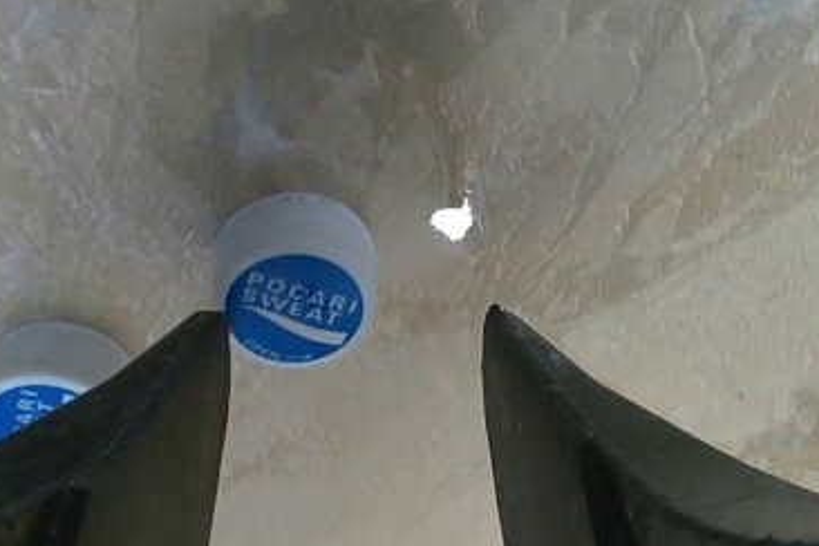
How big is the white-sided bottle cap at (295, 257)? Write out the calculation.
Actual span ≈ 3.1 cm
Opposite edges: (295, 193), (295, 365)
Span in the image = 365 − 193 = 172 px
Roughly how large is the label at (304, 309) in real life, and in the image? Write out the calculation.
Actual span ≈ 2.4 cm
Opposite edges: (227, 309), (363, 309)
Span in the image = 363 − 227 = 136 px
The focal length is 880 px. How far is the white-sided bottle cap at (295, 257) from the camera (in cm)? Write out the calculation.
Depth = focal length × actual span ÷ span in the image = 880 × 3.1 ÷ 172 = 15.9 cm
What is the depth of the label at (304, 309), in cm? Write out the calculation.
Depth = focal length × actual span ÷ span in the image = 880 × 2.4 ÷ 136 = 15.5 cm
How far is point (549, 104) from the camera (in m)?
0.152
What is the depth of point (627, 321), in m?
0.182
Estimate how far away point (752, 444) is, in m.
0.206
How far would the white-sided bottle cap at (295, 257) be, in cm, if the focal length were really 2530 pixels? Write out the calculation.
Depth = focal length × actual span ÷ span in the image = 2530 × 3.1 ÷ 172 = 45.6 cm
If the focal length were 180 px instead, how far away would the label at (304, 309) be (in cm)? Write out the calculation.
Depth = focal length × actual span ÷ span in the image = 180 × 2.4 ÷ 136 = 3.2 cm
